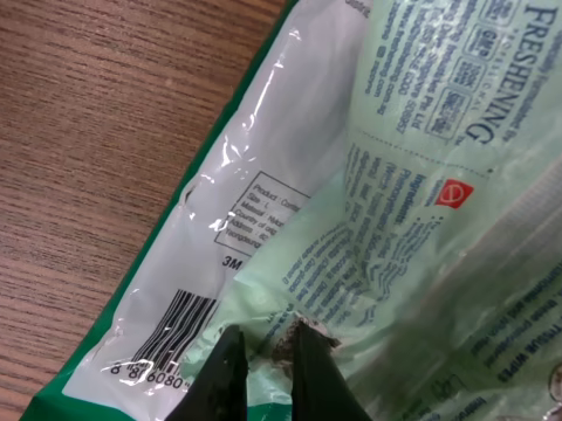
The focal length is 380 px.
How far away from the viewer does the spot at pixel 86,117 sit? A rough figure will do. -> Close to 10cm.
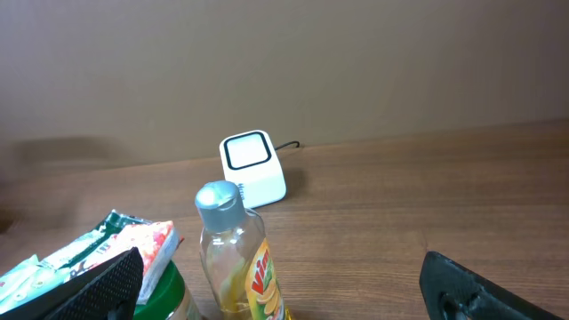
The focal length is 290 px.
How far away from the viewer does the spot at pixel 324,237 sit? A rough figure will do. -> Close to 37cm.
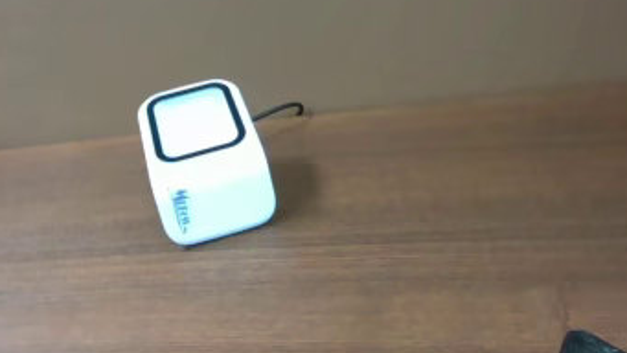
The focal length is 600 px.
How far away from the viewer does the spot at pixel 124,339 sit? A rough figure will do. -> Close to 38cm.
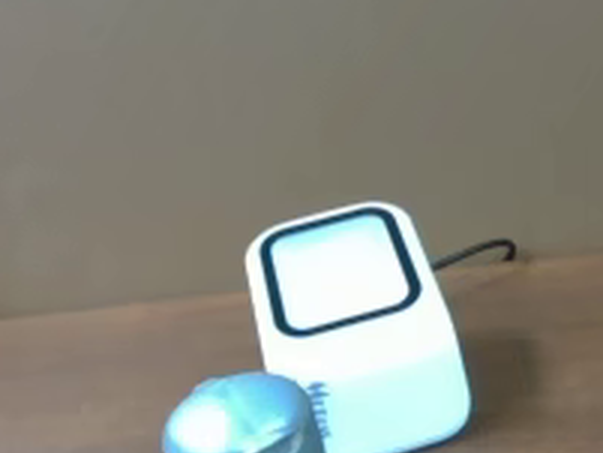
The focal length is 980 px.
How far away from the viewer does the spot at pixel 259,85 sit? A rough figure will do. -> Close to 63cm.
